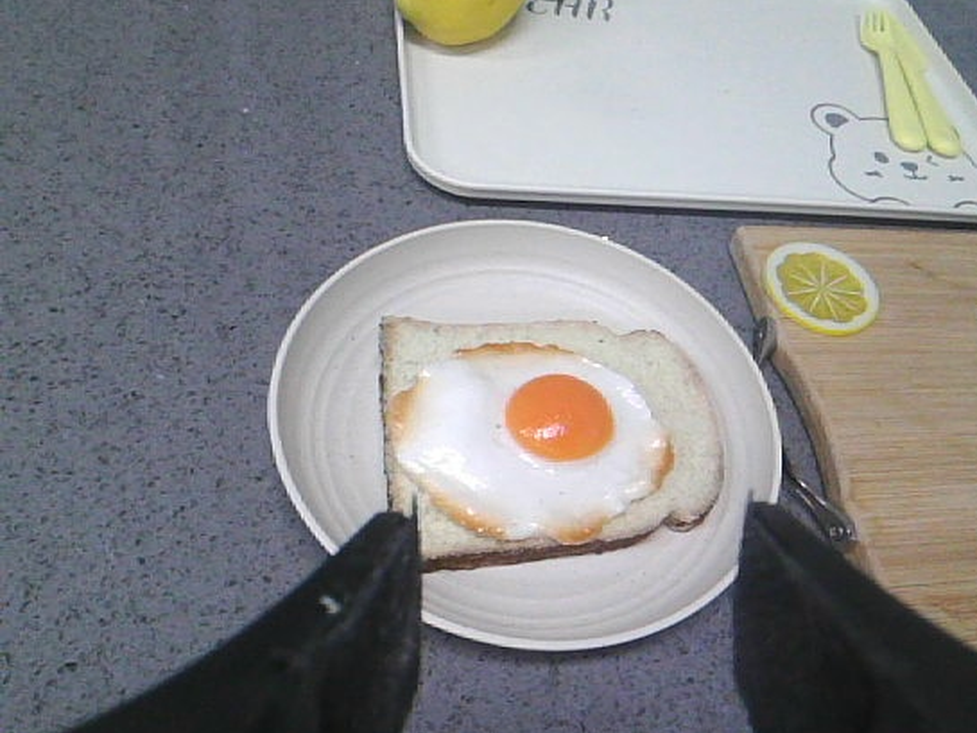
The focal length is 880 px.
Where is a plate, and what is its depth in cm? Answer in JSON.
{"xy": [341, 414], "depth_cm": 34.3}
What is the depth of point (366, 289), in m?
0.369
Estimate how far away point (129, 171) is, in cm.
40.6
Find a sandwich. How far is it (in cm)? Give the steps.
Location: (547, 438)
Endpoints: (384, 444), (721, 444)
Size in the image = 721 - 384 = 337 px
True size ≈ 13.4 cm
Depth = focal length * true size / size in the image = 880 * 13.4 / 337 = 35.0 cm
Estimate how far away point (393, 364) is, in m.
0.342
